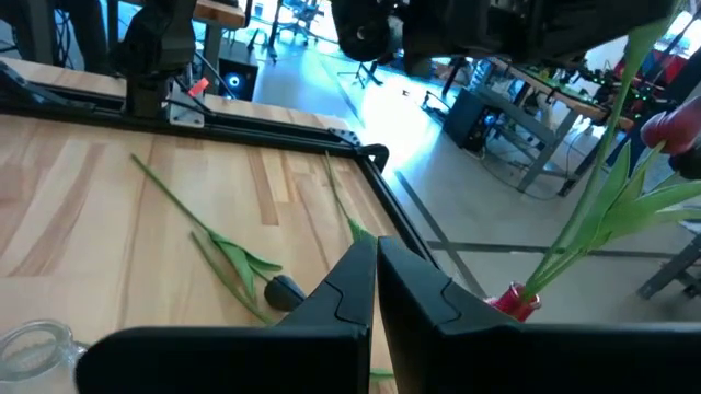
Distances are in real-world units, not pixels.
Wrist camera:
As the crow flies, the spot at pixel (x=233, y=67) to the spot at pixel (x=249, y=185) is 172 centimeters.
In this image, the depth of the spot at pixel (x=372, y=204) is roughly 59 centimeters.
In camera coordinates, the spot at pixel (x=540, y=201) has a depth of 301 centimeters.
Judging by eye, the spot at pixel (x=387, y=105) is 374 centimeters from the camera.
Weighing the spot at pixel (x=233, y=67) against the spot at pixel (x=249, y=185) for camera distance, the nearer is the spot at pixel (x=249, y=185).
Between the spot at pixel (x=653, y=244) and the spot at pixel (x=487, y=253), the one more in the foreground is the spot at pixel (x=487, y=253).
